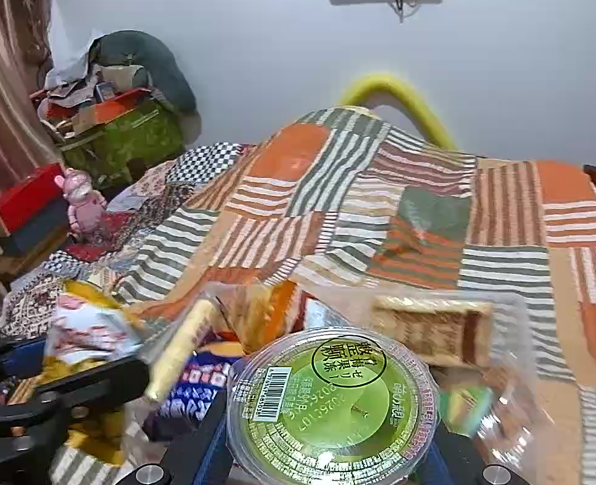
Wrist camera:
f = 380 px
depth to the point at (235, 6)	137.5 cm.
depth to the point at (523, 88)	117.5 cm.
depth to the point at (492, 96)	124.8 cm.
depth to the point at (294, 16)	133.8 cm.
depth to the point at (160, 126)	165.2 cm.
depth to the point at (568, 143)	120.8 cm.
